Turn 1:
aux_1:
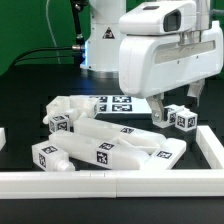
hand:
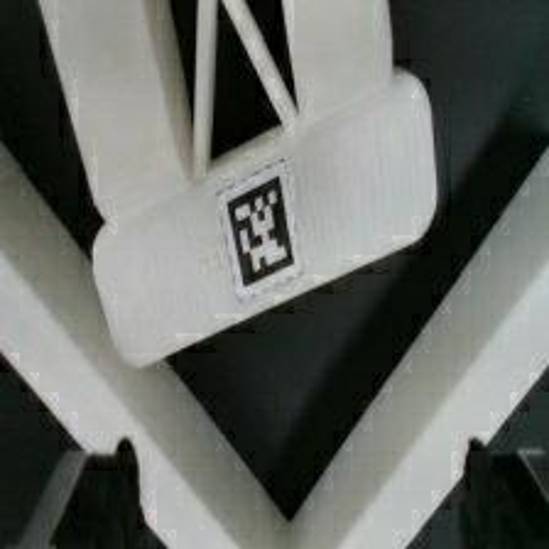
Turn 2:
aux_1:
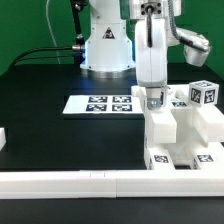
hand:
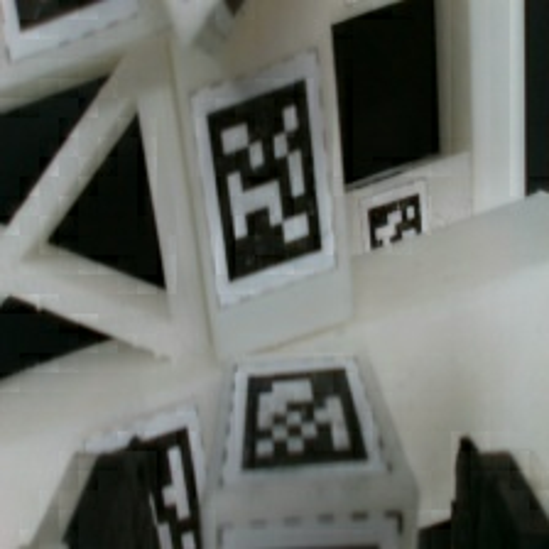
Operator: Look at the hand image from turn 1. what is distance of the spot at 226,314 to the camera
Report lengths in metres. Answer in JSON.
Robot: {"estimate_m": 0.148}
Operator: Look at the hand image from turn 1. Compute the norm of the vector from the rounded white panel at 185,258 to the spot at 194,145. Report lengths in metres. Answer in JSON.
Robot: {"estimate_m": 0.024}
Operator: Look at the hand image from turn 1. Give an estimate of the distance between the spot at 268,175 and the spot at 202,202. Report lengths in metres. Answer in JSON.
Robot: {"estimate_m": 0.024}
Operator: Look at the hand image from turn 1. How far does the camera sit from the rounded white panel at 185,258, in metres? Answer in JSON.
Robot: {"estimate_m": 0.143}
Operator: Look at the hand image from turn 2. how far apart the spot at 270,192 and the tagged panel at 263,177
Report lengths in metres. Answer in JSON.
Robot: {"estimate_m": 0.002}
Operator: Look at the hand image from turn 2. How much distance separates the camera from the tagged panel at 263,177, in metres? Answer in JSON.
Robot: {"estimate_m": 0.078}
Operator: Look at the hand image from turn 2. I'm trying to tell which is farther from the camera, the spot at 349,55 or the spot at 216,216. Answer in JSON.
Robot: {"estimate": "spot at 349,55"}
